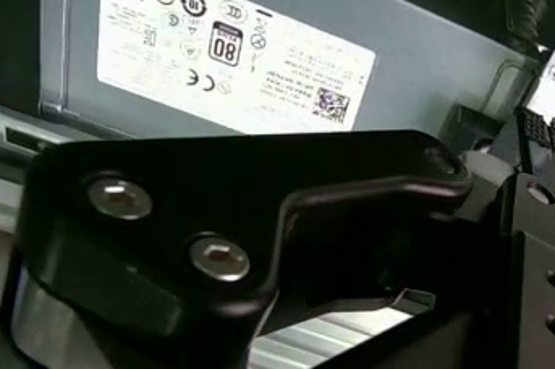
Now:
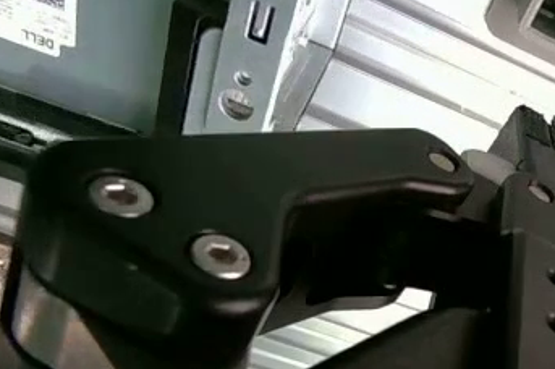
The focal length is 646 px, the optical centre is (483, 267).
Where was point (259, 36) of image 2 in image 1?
hidden
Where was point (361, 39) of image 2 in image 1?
hidden
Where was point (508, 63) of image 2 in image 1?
out of view
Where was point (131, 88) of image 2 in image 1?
hidden
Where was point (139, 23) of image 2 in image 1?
hidden
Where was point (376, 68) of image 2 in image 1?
hidden
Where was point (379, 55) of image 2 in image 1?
hidden
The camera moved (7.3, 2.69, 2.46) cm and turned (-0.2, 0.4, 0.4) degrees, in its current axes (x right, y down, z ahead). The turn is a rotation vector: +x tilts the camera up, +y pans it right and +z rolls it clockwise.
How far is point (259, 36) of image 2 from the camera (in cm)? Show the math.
Same point in image 1: hidden, so can't triangulate
Depth by eye: about 17.1 cm
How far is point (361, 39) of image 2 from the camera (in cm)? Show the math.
Same point in image 1: hidden, so can't triangulate
Depth by eye: about 34.5 cm
